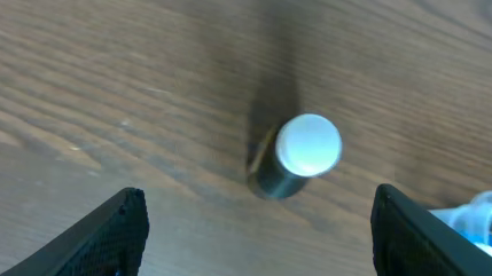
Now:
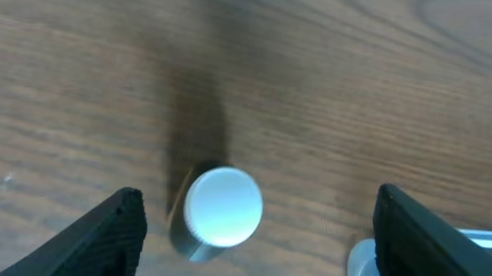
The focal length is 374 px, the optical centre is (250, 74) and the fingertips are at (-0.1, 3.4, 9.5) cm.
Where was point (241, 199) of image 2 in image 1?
[324, 138]
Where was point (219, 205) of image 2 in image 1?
[308, 140]
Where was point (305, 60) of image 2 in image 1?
[373, 49]
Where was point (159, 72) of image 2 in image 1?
[246, 50]
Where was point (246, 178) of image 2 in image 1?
[328, 123]
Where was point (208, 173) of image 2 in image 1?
[299, 117]
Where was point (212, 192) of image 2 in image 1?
[302, 129]
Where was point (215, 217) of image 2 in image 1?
[304, 148]
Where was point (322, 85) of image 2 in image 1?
[388, 72]
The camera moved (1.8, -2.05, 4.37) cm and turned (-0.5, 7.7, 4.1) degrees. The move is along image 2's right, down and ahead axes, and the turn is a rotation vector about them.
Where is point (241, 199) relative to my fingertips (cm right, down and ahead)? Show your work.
Match in image 1: (324, 138)
Lens distortion: small
With the camera's turn undone = (324, 138) rotated by (0.5, -7.7, -4.1) degrees = (277, 130)
Disparity in y = 130 - 199 = -69 px
Pixels from centre = 130 - 74 = 56 px
Depth = (focal length · move down - pixels from centre · move ahead) / disparity = (374 · (-2.05) - 56 · 4.37) / (-69) = (-766.7 - 244.72) / (-69) = -1011.42 / (-69) = 14.7 cm
Right of the camera = (x - centre x) · depth / focal length = (241 - 250) · 14.7 / 374 = -0.4 cm
Down from the camera = (y - centre y) · depth / focal length = (199 - 74) · 14.7 / 374 = 4.9 cm
From the fingertips = (right, down, depth) - fingertips = (-0.4, 4.9, 14.7) - (-0.1, 3.4, 9.5) = (-0.3, 1.5, 5.2) cm
Would closing now pinch that exact spot? no
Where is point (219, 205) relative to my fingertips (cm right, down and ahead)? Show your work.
Match in image 1: (308, 140)
Lens distortion: small
With the camera's turn undone = (308, 140) rotated by (0.5, -7.7, -4.1) degrees = (262, 133)
Disparity in y = 133 - 205 = -72 px
Pixels from centre = 133 - 74 = 59 px
Depth = (focal length · move down - pixels from centre · move ahead) / disparity = (374 · (-2.05) - 59 · 4.37) / (-72) = (-766.7 - 257.83) / (-72) = -1024.53 / (-72) = 14.2 cm
Right of the camera = (x - centre x) · depth / focal length = (219 - 250) · 14.2 / 374 = -1.2 cm
Down from the camera = (y - centre y) · depth / focal length = (205 - 74) · 14.2 / 374 = 5.0 cm
From the fingertips = (right, down, depth) - fingertips = (-1.2, 5.0, 14.2) - (-0.1, 3.4, 9.5) = (-1.1, 1.6, 4.7) cm
Would closing now pinch that exact spot? no
